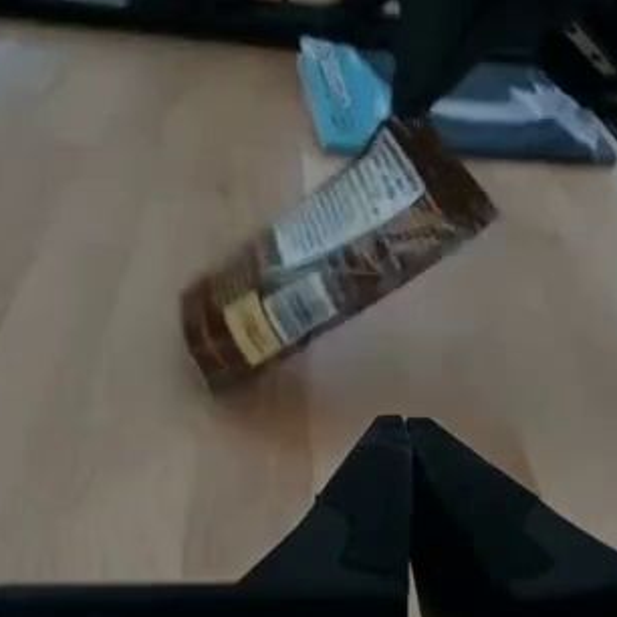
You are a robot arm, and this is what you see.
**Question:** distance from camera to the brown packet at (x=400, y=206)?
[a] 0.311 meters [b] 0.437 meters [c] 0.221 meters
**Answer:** [c]

